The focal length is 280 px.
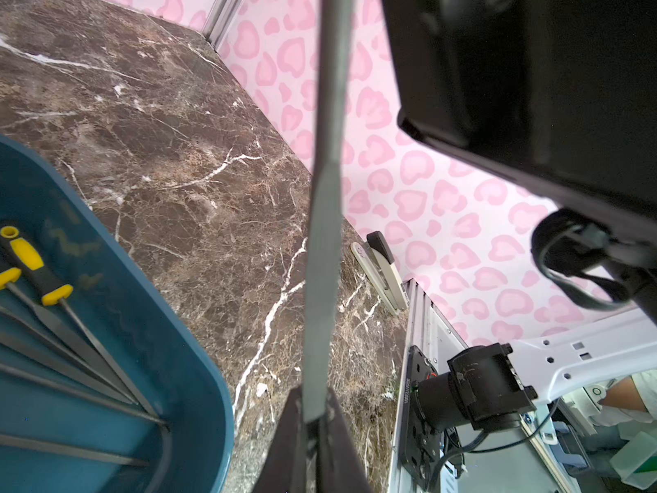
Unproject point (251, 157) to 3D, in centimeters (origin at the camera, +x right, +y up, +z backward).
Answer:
(-13.2, 14.2, -46.2)

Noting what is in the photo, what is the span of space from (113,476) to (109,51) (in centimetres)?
44.7

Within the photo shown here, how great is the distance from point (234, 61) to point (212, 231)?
542 mm

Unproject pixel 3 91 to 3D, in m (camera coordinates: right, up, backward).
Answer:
(-0.289, 0.129, -0.226)

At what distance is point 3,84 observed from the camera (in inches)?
9.05

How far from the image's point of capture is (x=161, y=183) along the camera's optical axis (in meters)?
0.299

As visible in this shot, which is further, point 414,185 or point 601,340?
point 414,185

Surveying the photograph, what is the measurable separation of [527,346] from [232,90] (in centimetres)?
62.4

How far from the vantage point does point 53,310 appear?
175 mm

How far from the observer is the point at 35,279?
17.0 cm

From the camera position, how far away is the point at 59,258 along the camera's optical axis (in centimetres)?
18.2

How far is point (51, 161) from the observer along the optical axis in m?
0.227

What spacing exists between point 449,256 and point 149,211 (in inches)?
24.27

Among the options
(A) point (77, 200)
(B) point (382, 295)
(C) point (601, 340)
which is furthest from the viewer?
(B) point (382, 295)

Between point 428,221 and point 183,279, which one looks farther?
point 428,221

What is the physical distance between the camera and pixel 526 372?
346 millimetres

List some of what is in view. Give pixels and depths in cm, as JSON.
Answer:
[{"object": "black handle", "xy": [380, 244], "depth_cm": 52.6}, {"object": "dark teal-blue plastic storage box", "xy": [182, 354], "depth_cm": 17.4}, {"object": "brown marble desk", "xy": [182, 171], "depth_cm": 33.2}]

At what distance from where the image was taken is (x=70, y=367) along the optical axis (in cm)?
16.9
